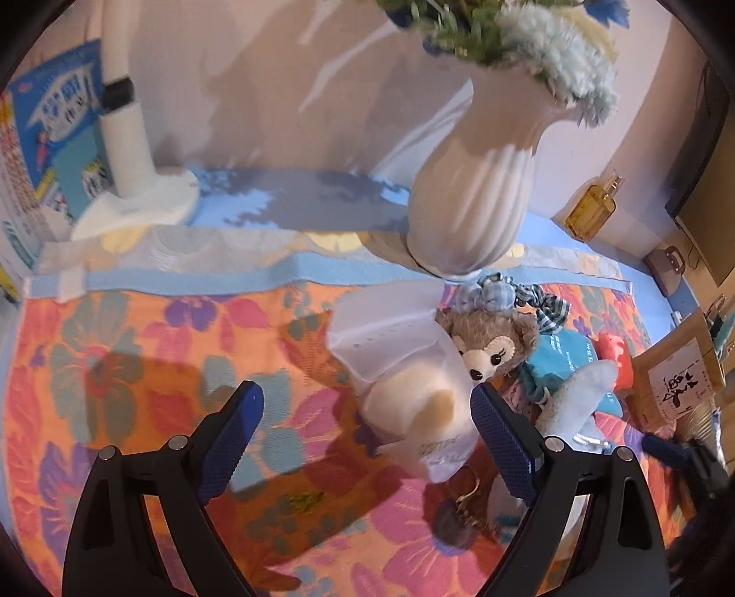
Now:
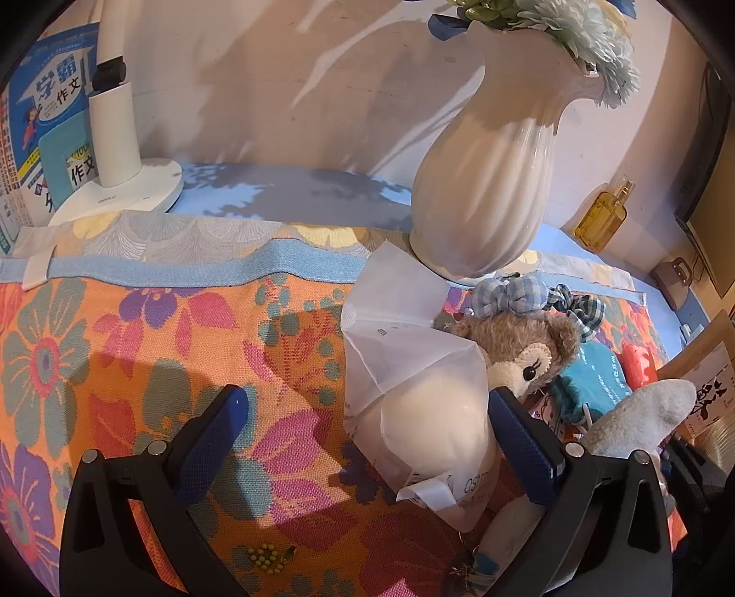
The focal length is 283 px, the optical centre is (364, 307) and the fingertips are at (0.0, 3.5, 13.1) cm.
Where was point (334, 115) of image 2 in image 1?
[337, 122]
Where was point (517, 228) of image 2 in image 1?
[498, 236]
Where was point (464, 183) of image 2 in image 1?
[451, 199]
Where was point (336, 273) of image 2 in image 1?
[346, 278]
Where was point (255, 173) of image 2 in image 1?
[266, 179]
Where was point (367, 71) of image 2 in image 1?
[366, 81]
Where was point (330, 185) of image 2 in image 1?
[335, 189]
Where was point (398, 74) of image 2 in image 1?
[395, 83]
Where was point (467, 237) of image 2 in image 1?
[455, 243]
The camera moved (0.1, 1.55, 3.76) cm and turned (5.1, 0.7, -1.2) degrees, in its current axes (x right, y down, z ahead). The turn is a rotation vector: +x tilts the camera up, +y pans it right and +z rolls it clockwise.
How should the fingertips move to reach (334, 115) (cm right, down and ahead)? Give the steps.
Same point in image 1: (337, 122)
Lens distortion: too large to triangulate
Estimated depth ≈ 22.9 cm
Right of the camera ≈ -2.9 cm
Down from the camera ≈ -18.8 cm
Offset = (right, down, depth) - fingertips = (-2.9, -18.8, 22.9) - (0.0, 3.5, 13.1) = (-2.9, -22.3, 9.8) cm
Is that point where the fingertips would close? no
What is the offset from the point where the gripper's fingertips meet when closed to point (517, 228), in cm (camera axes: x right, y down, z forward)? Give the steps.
Same point in image 1: (498, 236)
Lens distortion: too large to triangulate
Estimated depth ≈ 14.2 cm
Right of the camera ≈ 8.9 cm
Down from the camera ≈ -4.6 cm
Offset = (right, down, depth) - fingertips = (8.9, -4.6, 14.2) - (0.0, 3.5, 13.1) = (8.9, -8.1, 1.1) cm
Is that point where the fingertips would close? no
